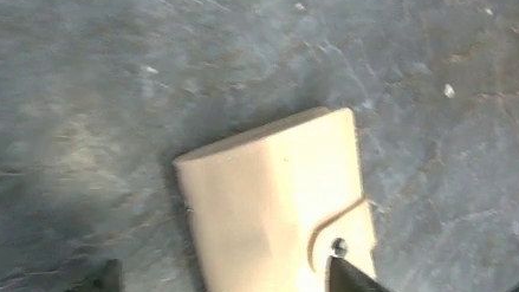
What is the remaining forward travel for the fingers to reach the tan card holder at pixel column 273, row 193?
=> 32 mm.
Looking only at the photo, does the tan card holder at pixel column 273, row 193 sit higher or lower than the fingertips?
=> Higher.
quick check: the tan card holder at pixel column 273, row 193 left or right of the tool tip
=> Right.
